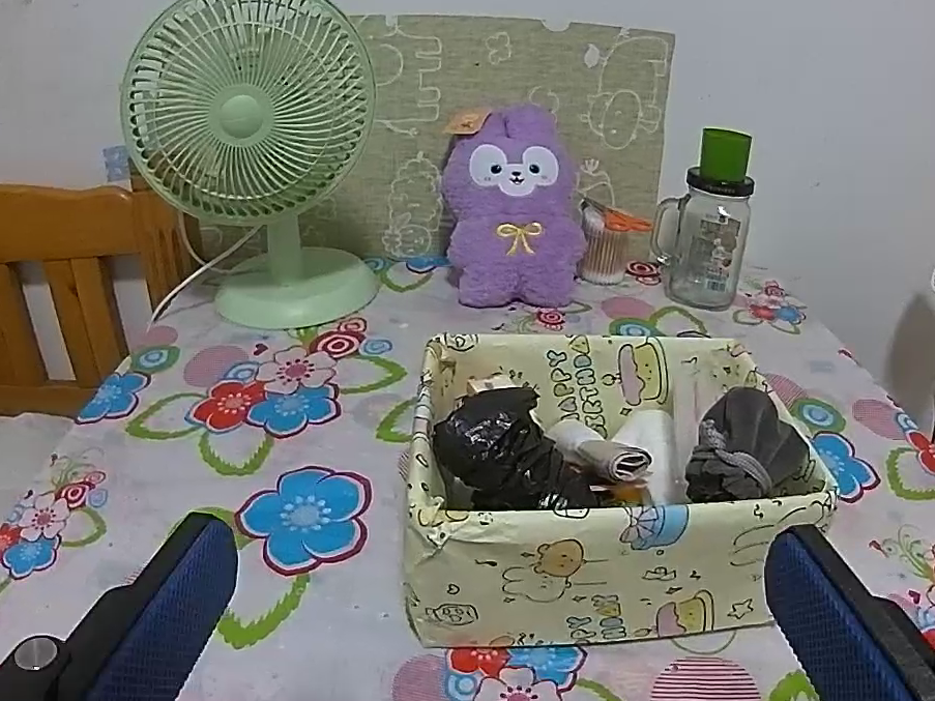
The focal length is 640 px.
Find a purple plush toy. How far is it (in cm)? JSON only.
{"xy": [515, 221], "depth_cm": 62.1}
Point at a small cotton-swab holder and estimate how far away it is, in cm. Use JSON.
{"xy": [606, 246], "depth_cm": 68.7}
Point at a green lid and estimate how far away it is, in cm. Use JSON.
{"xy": [726, 156], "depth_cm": 59.3}
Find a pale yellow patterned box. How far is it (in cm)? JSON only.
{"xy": [575, 578], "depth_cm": 26.0}
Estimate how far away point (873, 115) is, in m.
0.71
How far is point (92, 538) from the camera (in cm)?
33.0
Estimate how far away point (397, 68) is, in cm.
65.7
